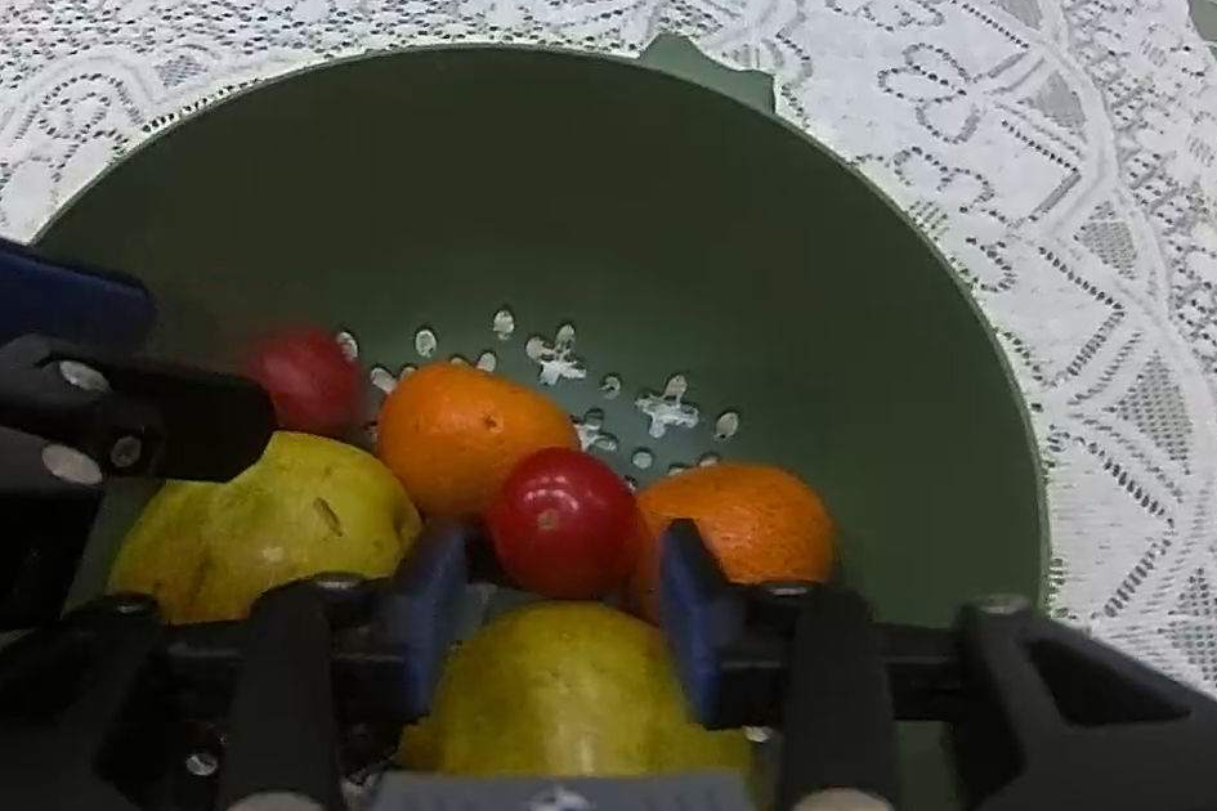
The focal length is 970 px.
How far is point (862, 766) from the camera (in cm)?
6.0
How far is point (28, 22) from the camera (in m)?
0.353
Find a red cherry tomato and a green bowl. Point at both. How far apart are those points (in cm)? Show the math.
Red cherry tomato: at (566, 523), depth ≈ 17.5 cm
Green bowl: at (630, 238), depth ≈ 23.4 cm
Gap across the image ≈ 5.9 cm
Depth gap = 23.4 − 17.5 = 5.9 cm
Distance = √(gap across the image² + depth gap²) = √(5.9² + 5.9²) = 8.3 cm
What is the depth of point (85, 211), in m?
0.181
